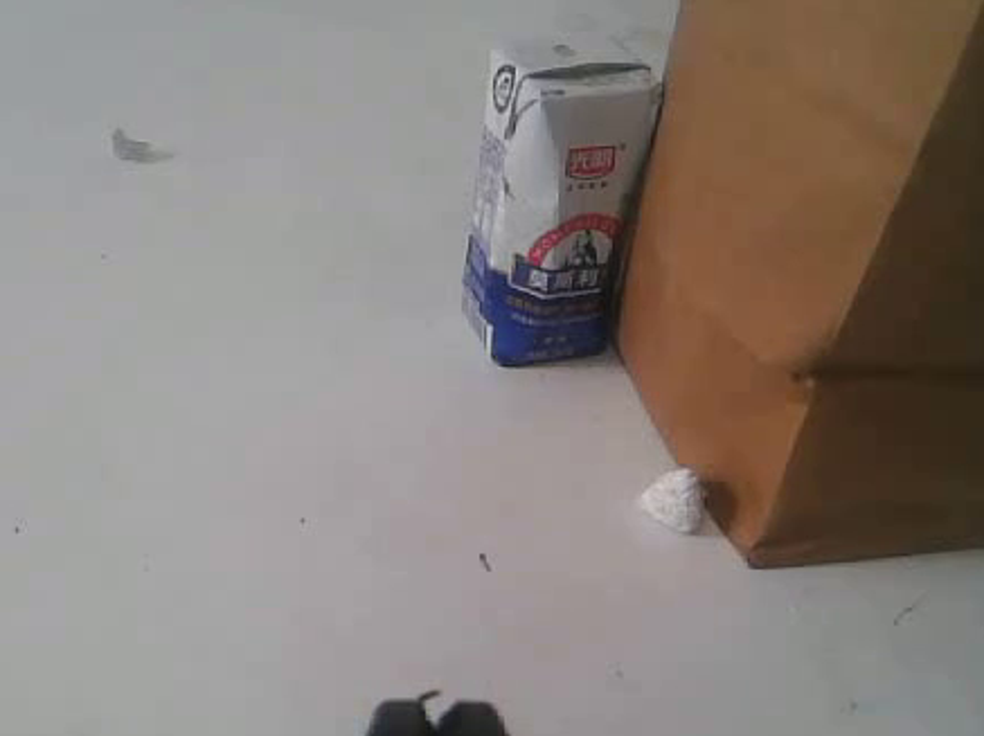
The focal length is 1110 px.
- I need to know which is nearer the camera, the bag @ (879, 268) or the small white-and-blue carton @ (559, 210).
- The bag.
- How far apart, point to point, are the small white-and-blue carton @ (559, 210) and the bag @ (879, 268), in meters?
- 0.111 meters.
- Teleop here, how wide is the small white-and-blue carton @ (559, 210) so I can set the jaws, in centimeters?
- 5.1 centimeters.
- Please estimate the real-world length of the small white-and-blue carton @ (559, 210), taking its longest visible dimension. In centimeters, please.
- 10.6 centimeters.
